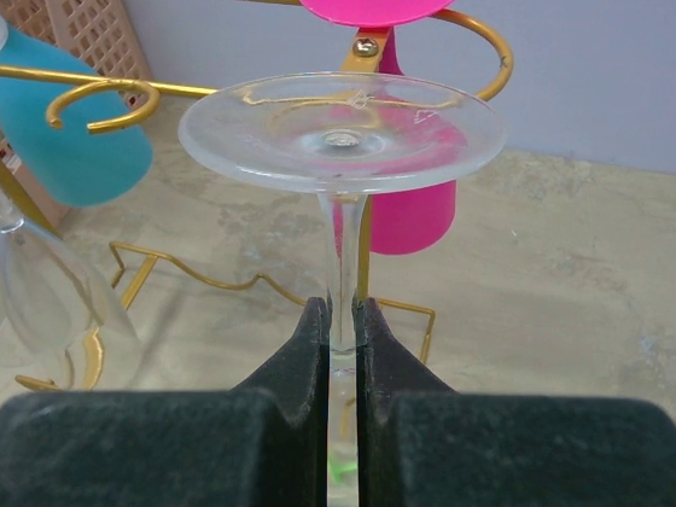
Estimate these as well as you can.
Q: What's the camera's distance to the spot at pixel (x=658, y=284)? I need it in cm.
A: I'd say 48.9 cm.
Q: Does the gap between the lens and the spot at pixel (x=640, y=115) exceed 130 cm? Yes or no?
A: no
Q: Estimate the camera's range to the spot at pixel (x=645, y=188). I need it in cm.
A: Roughly 56.8 cm.
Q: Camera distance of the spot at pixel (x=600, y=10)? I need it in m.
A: Estimated at 0.468 m.
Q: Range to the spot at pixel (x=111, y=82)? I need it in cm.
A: Maybe 16.1 cm.
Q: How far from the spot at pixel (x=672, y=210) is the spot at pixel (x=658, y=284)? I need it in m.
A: roughly 0.116 m
